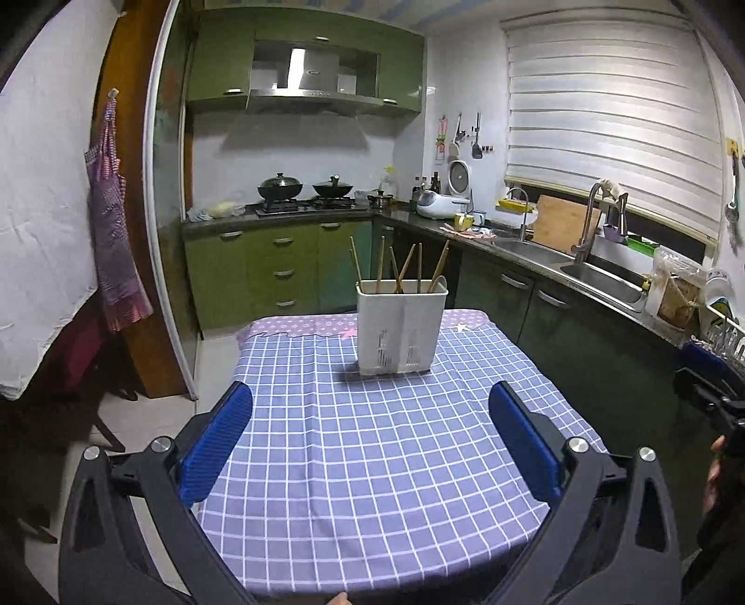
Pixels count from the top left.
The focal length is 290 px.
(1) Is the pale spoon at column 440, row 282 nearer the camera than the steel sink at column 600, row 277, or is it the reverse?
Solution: the pale spoon
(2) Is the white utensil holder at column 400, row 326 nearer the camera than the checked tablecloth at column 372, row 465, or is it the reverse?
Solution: the checked tablecloth
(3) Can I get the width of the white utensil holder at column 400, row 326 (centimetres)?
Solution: ~13.9 cm
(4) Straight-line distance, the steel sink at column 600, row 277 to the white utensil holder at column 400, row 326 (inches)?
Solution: ~39.7 in
